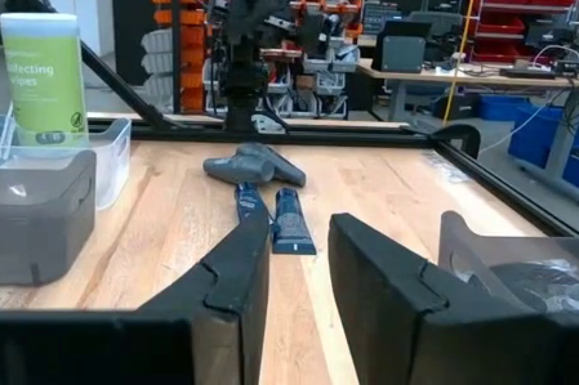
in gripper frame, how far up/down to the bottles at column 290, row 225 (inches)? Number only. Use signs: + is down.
6.7
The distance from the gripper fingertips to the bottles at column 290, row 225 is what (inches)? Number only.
13.5
